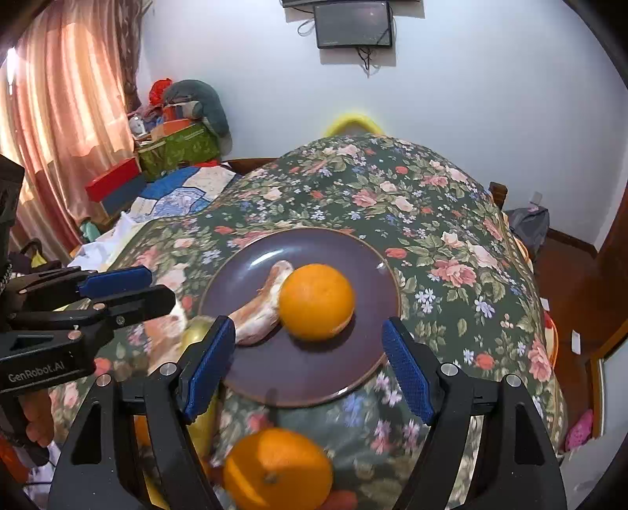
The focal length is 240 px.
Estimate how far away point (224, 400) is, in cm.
16.9
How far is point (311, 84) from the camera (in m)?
1.126
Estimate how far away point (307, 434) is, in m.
0.145
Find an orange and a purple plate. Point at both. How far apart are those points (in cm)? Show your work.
Orange: at (317, 300), depth ≈ 18.3 cm
Purple plate: at (282, 370), depth ≈ 19.0 cm
Difference in the image plane ≈ 6.9 cm
Depth difference = 19.0 - 18.3 = 0.7 cm
Straight-line distance = sqrt(difference in the image plane^2 + depth difference^2) = sqrt(6.9^2 + 0.7^2) = 6.9 cm
